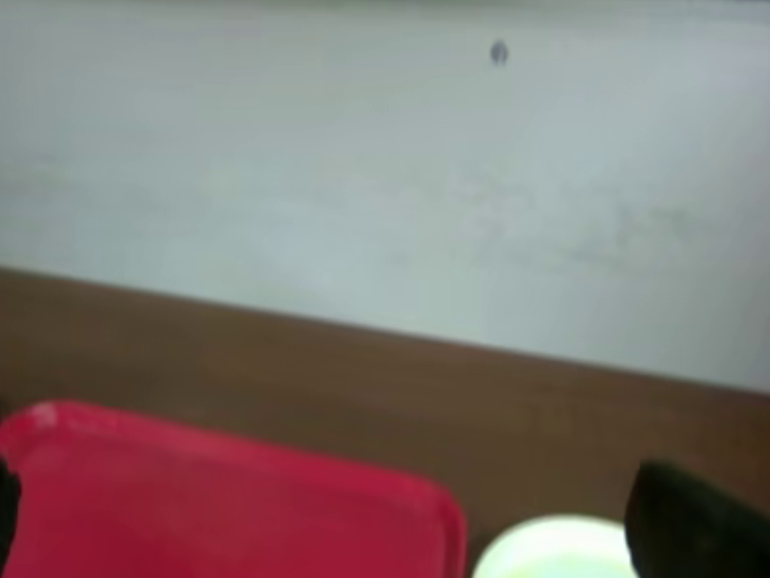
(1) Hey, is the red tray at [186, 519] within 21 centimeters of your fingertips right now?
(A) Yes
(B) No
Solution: (B)
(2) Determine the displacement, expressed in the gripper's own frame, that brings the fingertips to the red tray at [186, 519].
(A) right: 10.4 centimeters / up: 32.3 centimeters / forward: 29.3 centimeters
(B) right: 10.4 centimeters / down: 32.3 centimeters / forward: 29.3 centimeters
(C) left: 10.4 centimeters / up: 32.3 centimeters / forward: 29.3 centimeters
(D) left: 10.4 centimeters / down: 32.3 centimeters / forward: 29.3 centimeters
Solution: (D)
